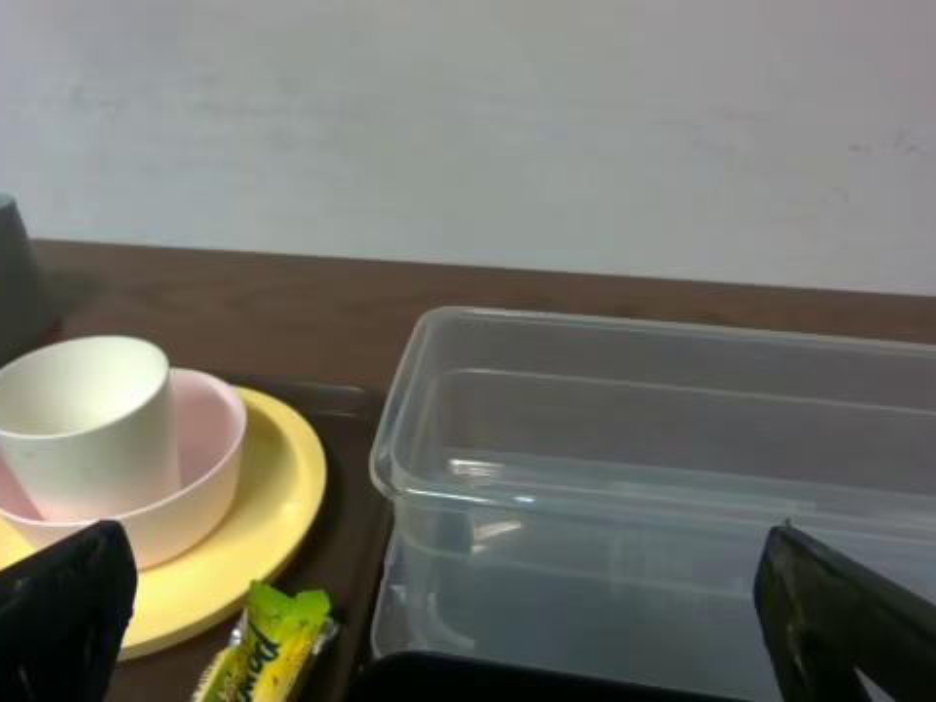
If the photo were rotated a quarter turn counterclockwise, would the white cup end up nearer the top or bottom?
bottom
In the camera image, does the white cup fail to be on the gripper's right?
yes
